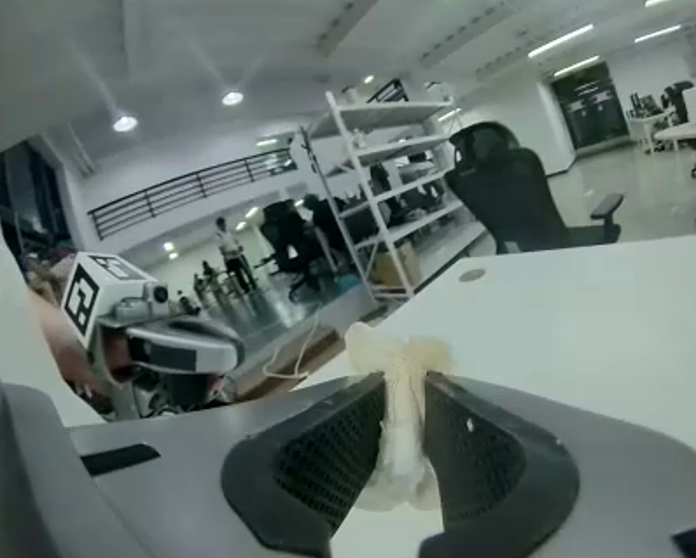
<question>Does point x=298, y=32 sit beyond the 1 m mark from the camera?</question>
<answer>yes</answer>
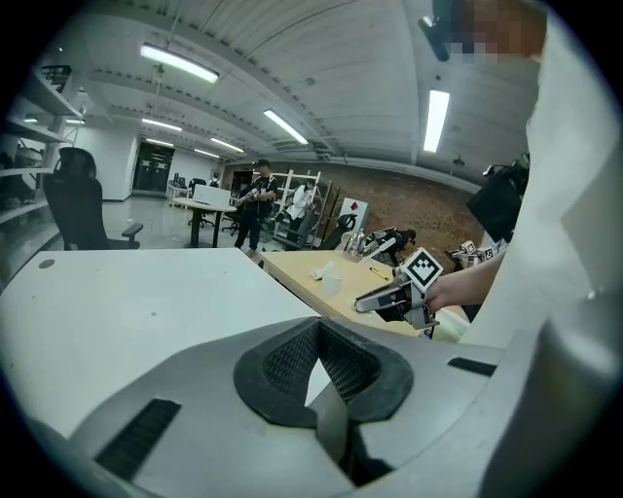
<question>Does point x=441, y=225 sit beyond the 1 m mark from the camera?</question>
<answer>yes</answer>
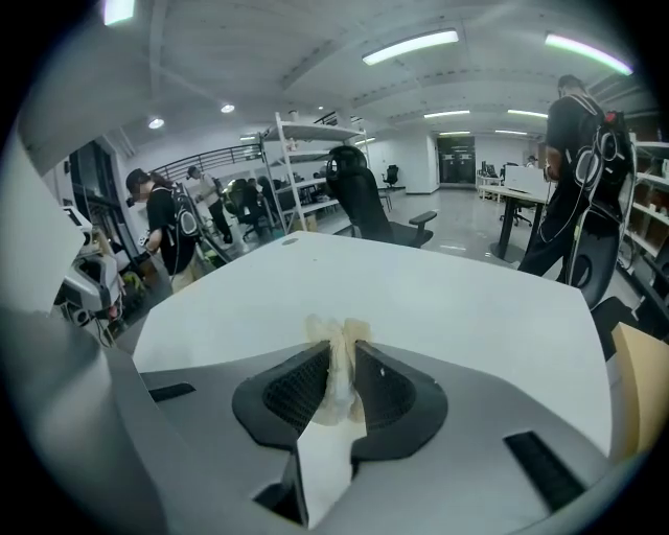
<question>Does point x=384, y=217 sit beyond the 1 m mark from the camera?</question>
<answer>no</answer>
